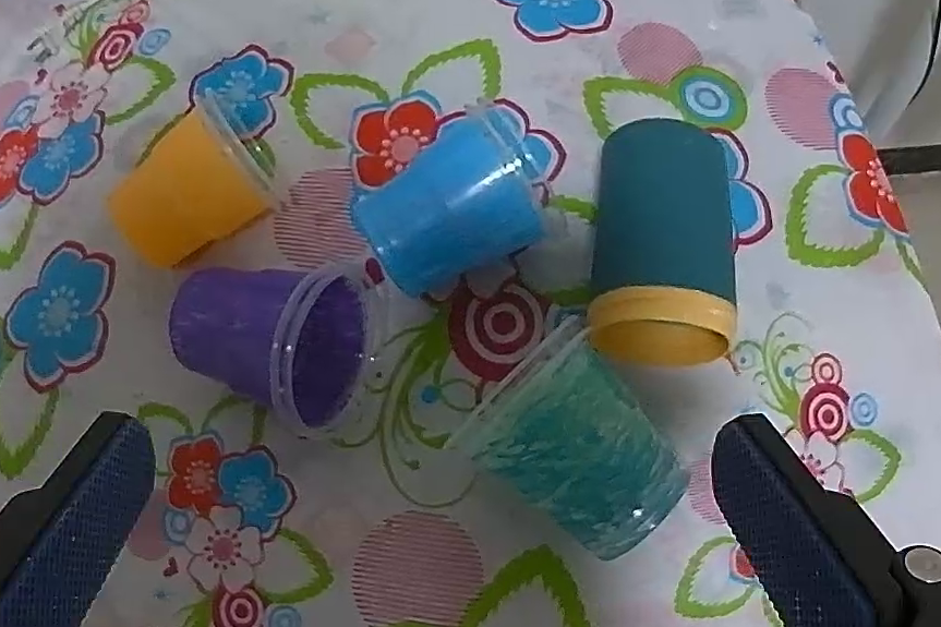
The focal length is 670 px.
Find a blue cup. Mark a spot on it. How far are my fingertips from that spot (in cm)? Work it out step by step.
Where the fingertips would meet: at (437, 413), depth ≈ 12.9 cm
Blue cup: at (465, 203), depth ≈ 29.2 cm
Forward = object depth − fingertip depth = 29.2 − 12.9 = 16.3 cm
Right of the fingertips ≈ 1.3 cm
Down from the fingertips ≈ -4.8 cm
Total distance = √(forward² + right² + down²) = √(16.3² + 1.3² + (-4.8)²) = 17.0 cm
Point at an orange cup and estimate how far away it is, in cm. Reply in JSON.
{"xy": [197, 188], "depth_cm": 32.1}
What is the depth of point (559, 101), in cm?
38.6
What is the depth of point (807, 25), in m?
0.396
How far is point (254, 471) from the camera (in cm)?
30.2
